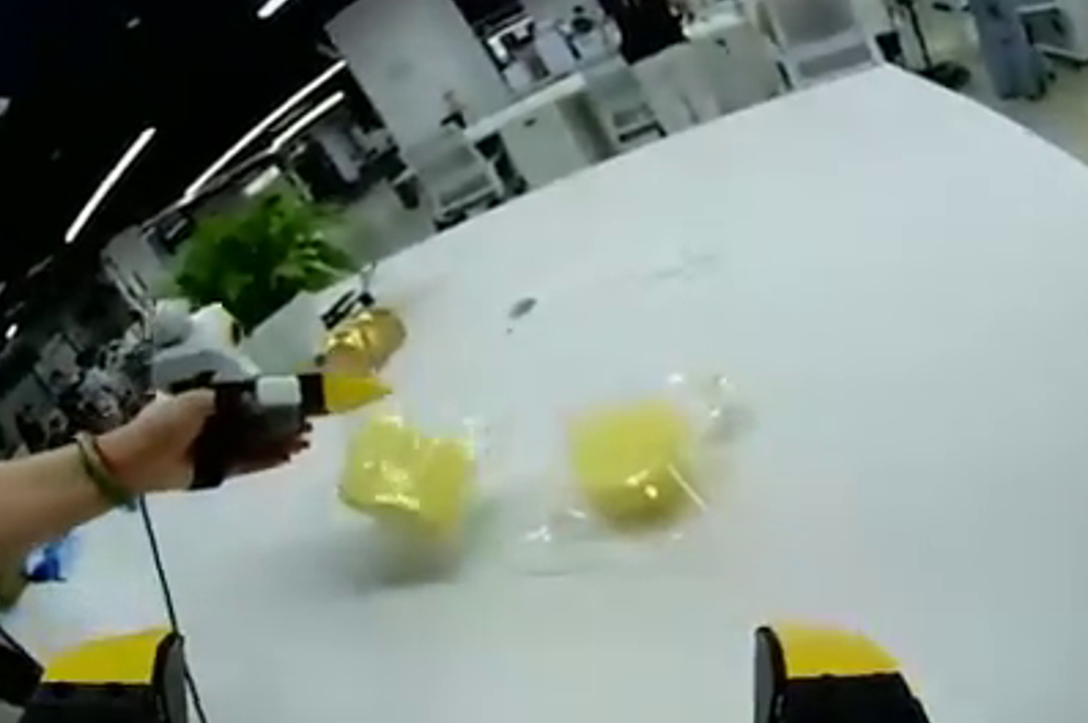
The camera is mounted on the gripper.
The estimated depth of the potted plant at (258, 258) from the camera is 88 cm.
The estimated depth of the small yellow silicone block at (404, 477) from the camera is 44 cm.
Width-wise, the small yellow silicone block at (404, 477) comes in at 10 cm.
